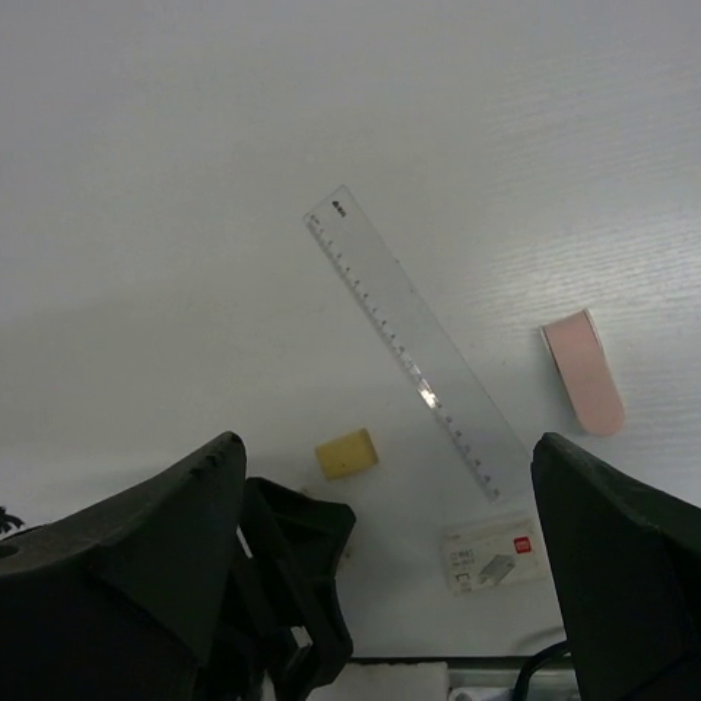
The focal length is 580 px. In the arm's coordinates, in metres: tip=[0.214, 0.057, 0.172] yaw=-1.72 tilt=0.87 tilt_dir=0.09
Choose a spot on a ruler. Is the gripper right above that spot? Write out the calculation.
Ruler: pixel (416, 351)
Spot straight below the gripper: (482, 393)
Offset right in the picture ≈ -0.039 m
Offset up in the picture ≈ 0.024 m
Picture right, in the arm's axes = (cos(yaw), sin(yaw)) = (cos(-1.72), sin(-1.72)) = (-0.149, -0.989)
Picture up, in the arm's axes = (-sin(yaw), cos(yaw)) = (0.989, -0.149)
Move = offset right × picture right + offset up × picture up = -0.039 × (-0.149, -0.989) + 0.024 × (0.989, -0.149) = (0.030, 0.035) m
Target = tip + move = (0.214, 0.057) + (0.030, 0.035) = (0.244, 0.092) m
Length of the move = √(0.030² + 0.035²) = 0.046 m
Lined up (within 0.02 m)? 0.046 ≥ 0.02, so no
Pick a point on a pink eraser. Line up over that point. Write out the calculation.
Pink eraser: pixel (581, 374)
Spot straight below the gripper: (482, 393)
Offset right in the picture ≈ 0.053 m
Offset up in the picture ≈ 0.012 m
Picture right, in the arm's axes = (cos(yaw), sin(yaw)) = (cos(-1.72), sin(-1.72)) = (-0.149, -0.989)
Picture up, in the arm's axes = (-sin(yaw), cos(yaw)) = (0.989, -0.149)
Move = offset right × picture right + offset up × picture up = 0.053 × (-0.149, -0.989) + 0.012 × (0.989, -0.149) = (0.004, -0.054) m
Target = tip + move = (0.214, 0.057) + (0.004, -0.054) = (0.218, 0.003) m
Length of the move = √(0.004² + (-0.054)²) = 0.054 m
Lined up already (within 0.02 m)? 0.054 ≥ 0.02, so no
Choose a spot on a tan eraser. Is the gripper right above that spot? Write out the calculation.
Tan eraser: pixel (346, 453)
Spot straight below the gripper: (482, 393)
Offset right in the picture ≈ -0.080 m
Offset up in the picture ≈ -0.035 m
Picture right, in the arm's axes = (cos(yaw), sin(yaw)) = (cos(-1.72), sin(-1.72)) = (-0.149, -0.989)
Picture up, in the arm's axes = (-sin(yaw), cos(yaw)) = (0.989, -0.149)
Move = offset right × picture right + offset up × picture up = -0.080 × (-0.149, -0.989) + (-0.035) × (0.989, -0.149) = (-0.023, 0.084) m
Target = tip + move = (0.214, 0.057) + (-0.023, 0.084) = (0.191, 0.141) m
Length of the move = √((-0.023)² + 0.084²) = 0.087 m
Lined up (within 0.02 m)? 0.087 ≥ 0.02, so no
